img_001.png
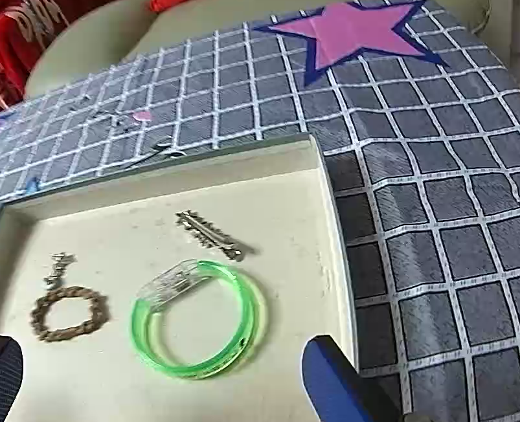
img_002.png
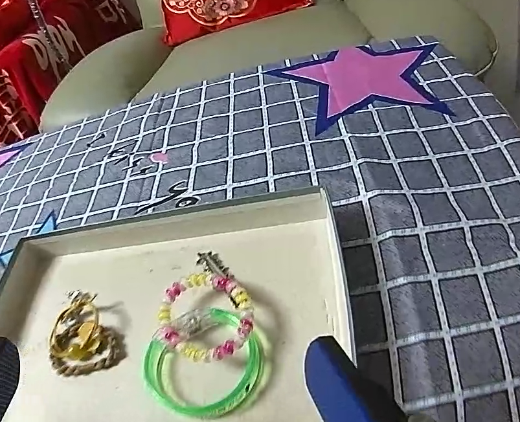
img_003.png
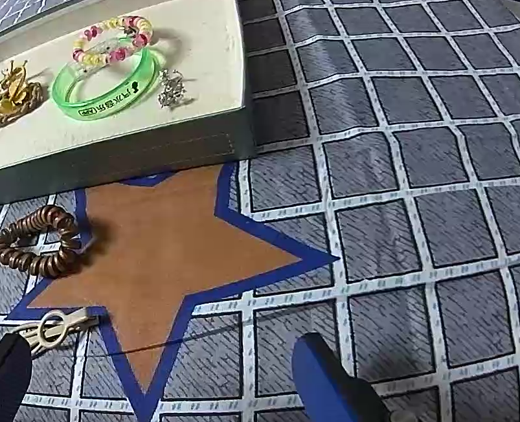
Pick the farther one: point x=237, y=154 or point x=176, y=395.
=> point x=237, y=154
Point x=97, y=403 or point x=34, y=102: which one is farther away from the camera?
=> point x=34, y=102
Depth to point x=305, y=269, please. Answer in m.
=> 0.169 m
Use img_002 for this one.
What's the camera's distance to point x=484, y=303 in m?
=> 0.241 m
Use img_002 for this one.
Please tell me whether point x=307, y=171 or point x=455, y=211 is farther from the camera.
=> point x=307, y=171
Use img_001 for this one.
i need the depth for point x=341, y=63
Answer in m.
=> 0.387 m
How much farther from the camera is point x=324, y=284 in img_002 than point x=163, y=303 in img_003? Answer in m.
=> 0.108 m
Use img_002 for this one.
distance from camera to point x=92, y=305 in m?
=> 0.291 m
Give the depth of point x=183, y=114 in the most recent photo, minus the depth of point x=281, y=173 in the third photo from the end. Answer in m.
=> -0.071 m
